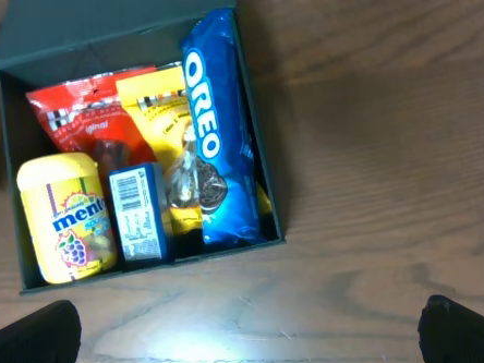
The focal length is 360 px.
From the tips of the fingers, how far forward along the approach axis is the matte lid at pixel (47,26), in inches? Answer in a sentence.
Counting only the direction the gripper points, the matte lid at pixel (47,26) is ahead of the jaw tips by 9.3 in.
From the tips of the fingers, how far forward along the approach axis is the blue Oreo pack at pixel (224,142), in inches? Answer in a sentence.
Counting only the direction the gripper points, the blue Oreo pack at pixel (224,142) is ahead of the jaw tips by 6.6 in.
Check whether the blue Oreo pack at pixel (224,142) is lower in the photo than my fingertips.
No.
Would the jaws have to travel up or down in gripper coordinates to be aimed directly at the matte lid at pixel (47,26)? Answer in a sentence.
For pointing at the matte lid at pixel (47,26), the required vertical shift in the gripper's own frame is up.
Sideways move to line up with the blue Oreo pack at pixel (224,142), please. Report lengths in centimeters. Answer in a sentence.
The left-right offset of the blue Oreo pack at pixel (224,142) with respect to the end effector is 1.7 cm to the left.
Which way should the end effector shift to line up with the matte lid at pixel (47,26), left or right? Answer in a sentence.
With the gripper as reference, the matte lid at pixel (47,26) sits to the left.
